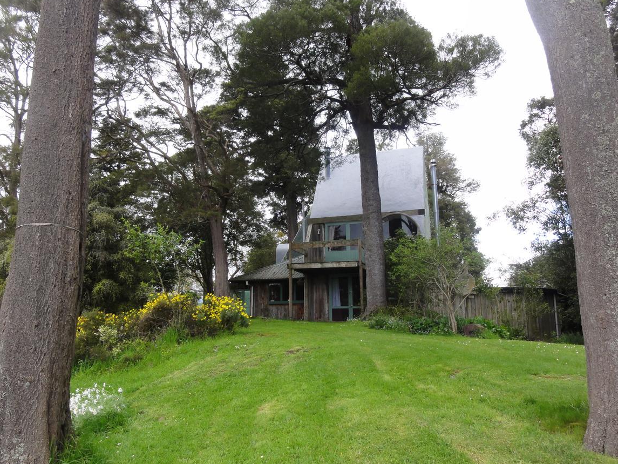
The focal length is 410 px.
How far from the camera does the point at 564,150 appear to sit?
4218 mm

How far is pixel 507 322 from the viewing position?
53.0 ft

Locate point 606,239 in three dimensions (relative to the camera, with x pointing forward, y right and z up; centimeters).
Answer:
(375, 275, -7)

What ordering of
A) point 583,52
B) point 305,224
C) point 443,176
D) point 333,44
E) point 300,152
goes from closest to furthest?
1. point 583,52
2. point 333,44
3. point 300,152
4. point 305,224
5. point 443,176

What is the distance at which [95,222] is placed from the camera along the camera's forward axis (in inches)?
527

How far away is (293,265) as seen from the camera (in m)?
18.3

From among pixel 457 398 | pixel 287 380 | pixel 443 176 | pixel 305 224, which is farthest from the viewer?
pixel 443 176

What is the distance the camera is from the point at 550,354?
798cm

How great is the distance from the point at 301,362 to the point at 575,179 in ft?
16.2

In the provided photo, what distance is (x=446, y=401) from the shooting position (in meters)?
5.02

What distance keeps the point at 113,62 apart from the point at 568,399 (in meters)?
18.6

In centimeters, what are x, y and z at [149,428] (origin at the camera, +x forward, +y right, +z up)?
(492, -192, -237)

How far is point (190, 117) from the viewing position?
18.0 meters

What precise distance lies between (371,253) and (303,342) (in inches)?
272

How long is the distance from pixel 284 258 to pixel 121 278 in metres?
12.2

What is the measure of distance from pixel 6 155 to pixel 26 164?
18129 mm

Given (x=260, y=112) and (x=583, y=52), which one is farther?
(x=260, y=112)

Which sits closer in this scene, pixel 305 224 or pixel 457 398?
pixel 457 398

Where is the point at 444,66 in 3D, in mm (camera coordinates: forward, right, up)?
(13439, 4447, 5416)

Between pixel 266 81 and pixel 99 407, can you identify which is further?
pixel 266 81

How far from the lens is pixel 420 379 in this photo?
5872 mm

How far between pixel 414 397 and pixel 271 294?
1806 centimetres

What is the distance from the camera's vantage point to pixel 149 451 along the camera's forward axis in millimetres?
4309
